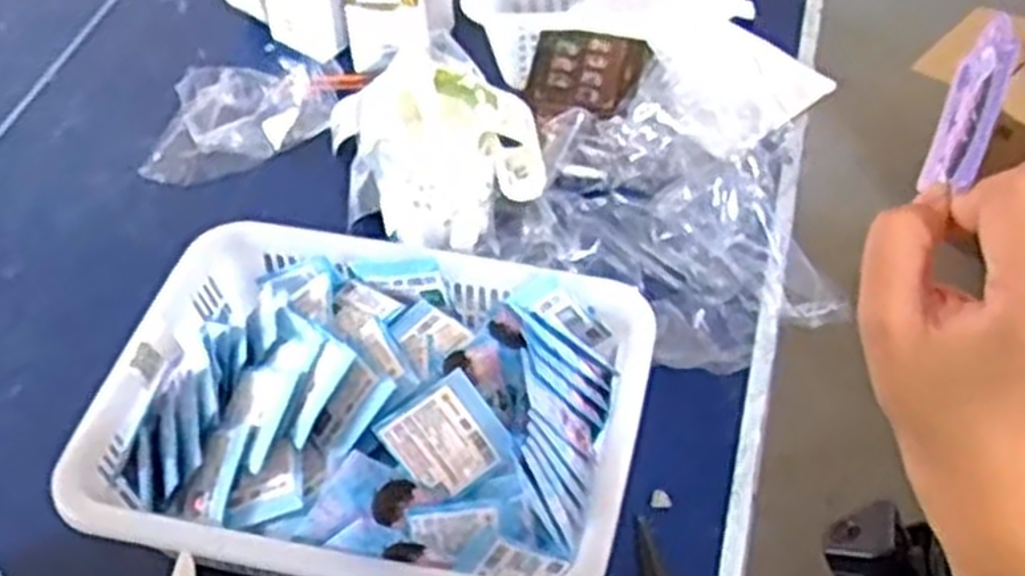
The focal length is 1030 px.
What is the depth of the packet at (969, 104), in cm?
32.6
